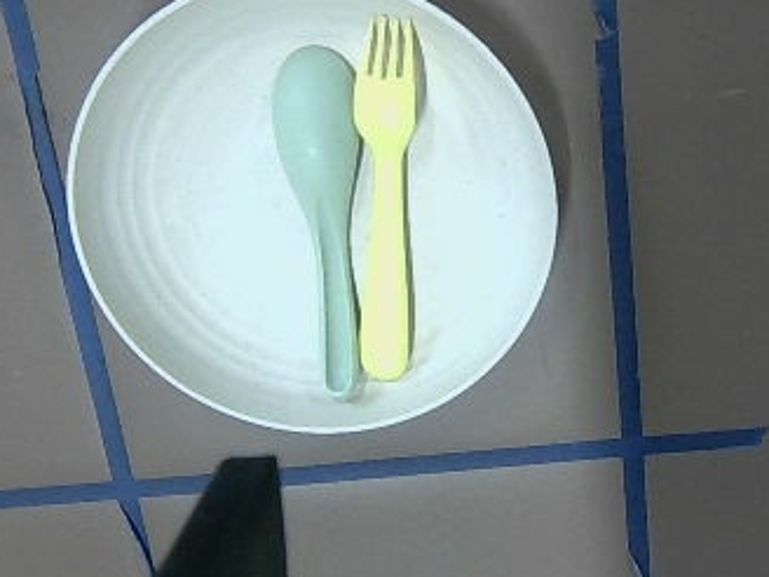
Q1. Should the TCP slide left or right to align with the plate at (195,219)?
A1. left

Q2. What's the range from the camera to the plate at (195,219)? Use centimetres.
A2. 46.9 cm

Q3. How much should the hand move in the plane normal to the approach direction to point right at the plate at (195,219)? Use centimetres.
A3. left: 16.1 cm; down: 2.8 cm

